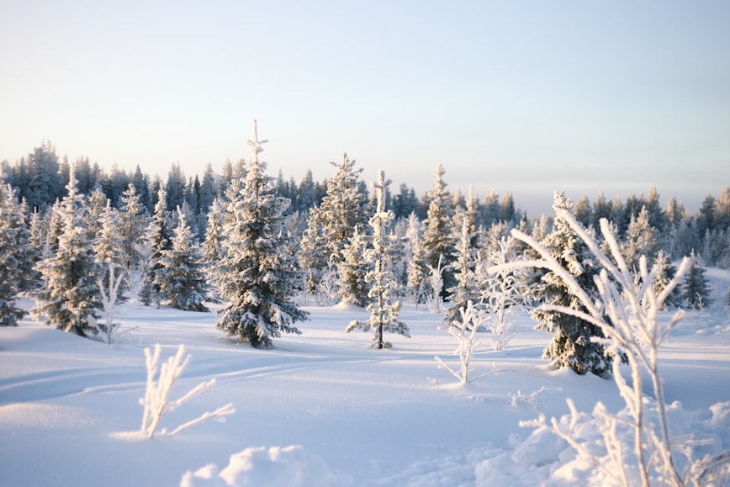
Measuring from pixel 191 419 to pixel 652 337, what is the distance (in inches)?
245

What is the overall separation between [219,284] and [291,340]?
169 inches

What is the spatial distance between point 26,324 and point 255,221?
10.3 m

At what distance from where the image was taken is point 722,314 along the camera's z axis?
148ft

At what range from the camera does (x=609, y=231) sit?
3316mm

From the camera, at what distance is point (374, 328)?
1889 centimetres

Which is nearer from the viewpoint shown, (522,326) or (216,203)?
(522,326)

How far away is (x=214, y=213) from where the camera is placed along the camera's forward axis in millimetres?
40493

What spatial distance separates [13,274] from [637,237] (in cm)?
8172

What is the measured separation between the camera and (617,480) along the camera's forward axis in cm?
383

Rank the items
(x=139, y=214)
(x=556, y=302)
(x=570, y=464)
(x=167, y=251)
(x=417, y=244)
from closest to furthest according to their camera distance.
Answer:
(x=570, y=464) < (x=556, y=302) < (x=167, y=251) < (x=417, y=244) < (x=139, y=214)

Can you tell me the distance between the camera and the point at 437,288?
110ft

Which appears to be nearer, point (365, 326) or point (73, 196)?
point (73, 196)

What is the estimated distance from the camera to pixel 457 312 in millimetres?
26864

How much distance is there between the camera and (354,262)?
34.3 m

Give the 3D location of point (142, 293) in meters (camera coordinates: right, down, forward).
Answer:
(-16.49, 3.74, 36.13)

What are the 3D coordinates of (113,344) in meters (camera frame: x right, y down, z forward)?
(-7.06, 2.83, 13.71)

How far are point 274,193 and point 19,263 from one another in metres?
11.5

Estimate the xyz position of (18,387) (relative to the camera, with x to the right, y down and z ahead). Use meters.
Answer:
(-6.17, 2.56, 8.76)

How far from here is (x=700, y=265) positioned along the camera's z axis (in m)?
58.2

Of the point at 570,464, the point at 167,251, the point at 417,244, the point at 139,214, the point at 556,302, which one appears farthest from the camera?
the point at 139,214

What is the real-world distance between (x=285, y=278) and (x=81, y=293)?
618cm

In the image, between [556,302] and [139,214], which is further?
[139,214]
